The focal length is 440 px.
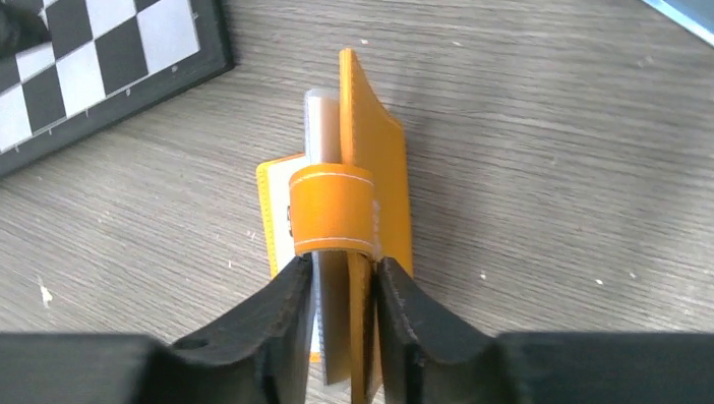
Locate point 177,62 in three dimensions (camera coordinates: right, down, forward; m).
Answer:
(-0.094, -0.073, 0.232)

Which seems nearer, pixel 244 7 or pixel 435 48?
pixel 435 48

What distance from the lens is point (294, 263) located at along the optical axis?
13.1cm

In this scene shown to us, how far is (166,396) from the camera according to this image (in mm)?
41

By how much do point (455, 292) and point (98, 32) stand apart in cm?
24.5

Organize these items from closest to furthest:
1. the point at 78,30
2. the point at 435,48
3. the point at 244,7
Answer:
the point at 435,48, the point at 244,7, the point at 78,30

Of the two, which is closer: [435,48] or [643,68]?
[643,68]

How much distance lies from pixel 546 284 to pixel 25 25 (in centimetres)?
23.2

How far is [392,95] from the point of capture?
0.207m

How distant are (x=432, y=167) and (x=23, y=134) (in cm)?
26.4

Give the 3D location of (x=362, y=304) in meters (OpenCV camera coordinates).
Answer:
(0.002, 0.030, 0.128)

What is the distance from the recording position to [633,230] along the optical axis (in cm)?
16.9

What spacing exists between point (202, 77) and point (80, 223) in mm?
148

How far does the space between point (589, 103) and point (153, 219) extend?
0.240m

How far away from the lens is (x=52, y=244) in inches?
11.92

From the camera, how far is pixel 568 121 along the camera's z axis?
0.178 meters

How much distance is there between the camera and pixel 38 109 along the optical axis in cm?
27.6

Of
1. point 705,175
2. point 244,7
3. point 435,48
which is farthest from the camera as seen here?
point 244,7

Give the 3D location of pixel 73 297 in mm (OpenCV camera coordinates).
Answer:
(-194, 65, 294)

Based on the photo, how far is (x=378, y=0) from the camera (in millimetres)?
210

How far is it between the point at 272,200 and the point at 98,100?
12.7 cm

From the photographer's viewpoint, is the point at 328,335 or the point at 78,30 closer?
the point at 328,335

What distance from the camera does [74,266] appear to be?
0.965 ft
